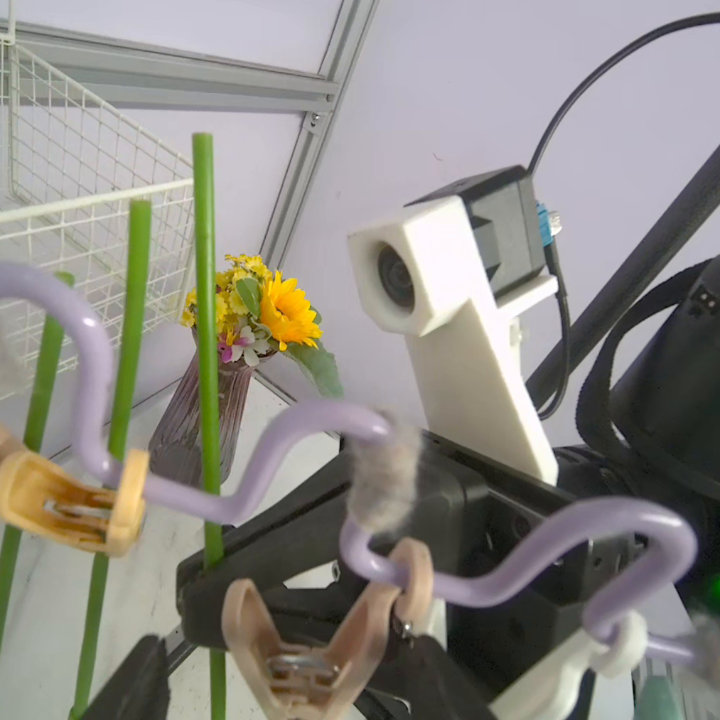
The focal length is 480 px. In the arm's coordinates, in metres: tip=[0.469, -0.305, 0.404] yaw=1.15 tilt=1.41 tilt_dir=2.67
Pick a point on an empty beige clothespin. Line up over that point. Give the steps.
Empty beige clothespin: at (308, 680)
Where the gripper would land: below the image
Gap right in the image ≈ 0.010 m
Gap up in the image ≈ 0.007 m
Image right, in the arm's axes = (cos(yaw), sin(yaw)) = (cos(1.15), sin(1.15)) = (0.408, 0.913)
Image up, in the arm's axes = (-sin(yaw), cos(yaw)) = (-0.913, 0.408)
Move = gap right × image right + gap up × image up = 0.010 × (0.408, 0.913) + 0.007 × (-0.913, 0.408) = (-0.002, 0.012) m
New position = tip + move = (0.469, -0.305) + (-0.002, 0.012) = (0.467, -0.293) m
Distance to move = √((-0.002)² + 0.012²) = 0.012 m
Lined up already (within 0.02 m)? 0.012 < 0.02, so yes
